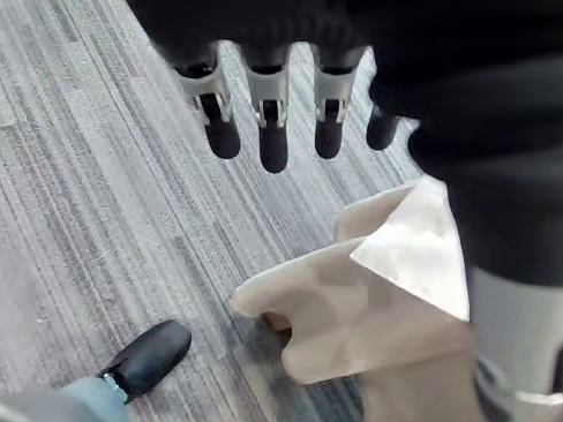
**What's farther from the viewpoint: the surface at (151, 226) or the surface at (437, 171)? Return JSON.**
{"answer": "surface at (151, 226)"}

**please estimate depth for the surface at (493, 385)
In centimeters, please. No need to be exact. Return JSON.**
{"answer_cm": 7}

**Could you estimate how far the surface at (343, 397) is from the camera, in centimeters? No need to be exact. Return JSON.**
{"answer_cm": 62}

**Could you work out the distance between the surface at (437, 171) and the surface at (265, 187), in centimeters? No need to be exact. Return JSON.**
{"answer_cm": 65}

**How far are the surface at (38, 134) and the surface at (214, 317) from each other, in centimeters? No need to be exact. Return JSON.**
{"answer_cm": 42}

